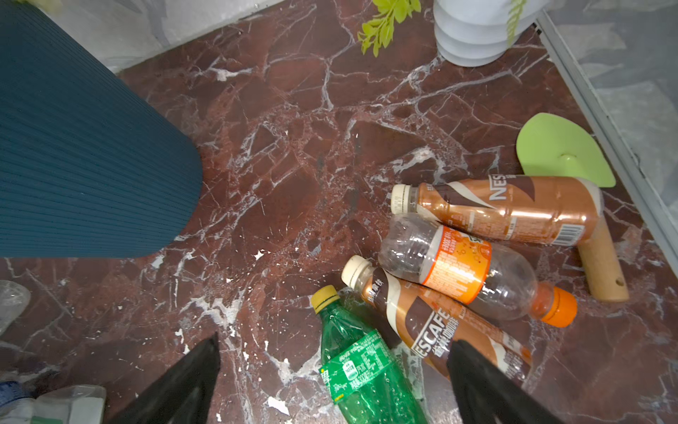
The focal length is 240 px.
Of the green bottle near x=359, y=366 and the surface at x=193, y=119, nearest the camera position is the green bottle near x=359, y=366.
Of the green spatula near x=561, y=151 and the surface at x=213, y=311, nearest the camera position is the green spatula near x=561, y=151.
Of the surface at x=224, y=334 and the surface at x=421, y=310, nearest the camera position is the surface at x=421, y=310.
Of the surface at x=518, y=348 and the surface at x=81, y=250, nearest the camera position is the surface at x=518, y=348.
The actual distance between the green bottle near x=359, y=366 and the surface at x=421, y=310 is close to 7.7 cm.
